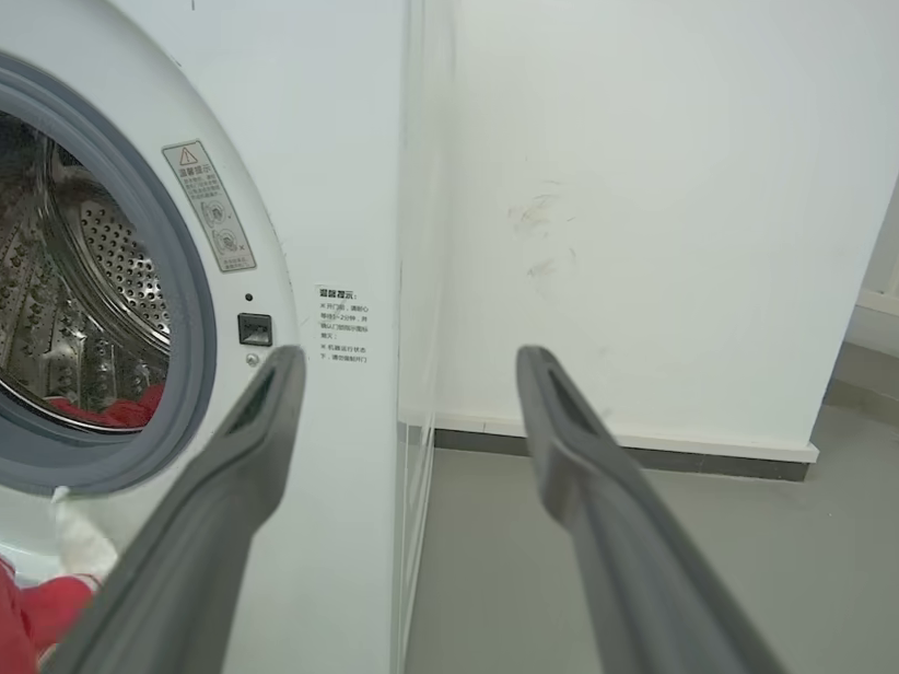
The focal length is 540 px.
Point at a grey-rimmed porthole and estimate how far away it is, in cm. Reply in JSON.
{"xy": [4, 267], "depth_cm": 69.7}
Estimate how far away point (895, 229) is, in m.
1.208
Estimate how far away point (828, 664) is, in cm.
64.3
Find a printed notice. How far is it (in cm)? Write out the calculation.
Position in the image: (189, 160)
Edge pixels: (181, 145), (242, 270)
Size in the image = √((242 − 181)² + (270 − 145)²) = 139 px
Actual size ≈ 8.2 cm
Depth = focal length × actual size ÷ size in the image = 540 × 8.2 ÷ 139 = 31.9 cm
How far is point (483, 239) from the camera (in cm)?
93.1
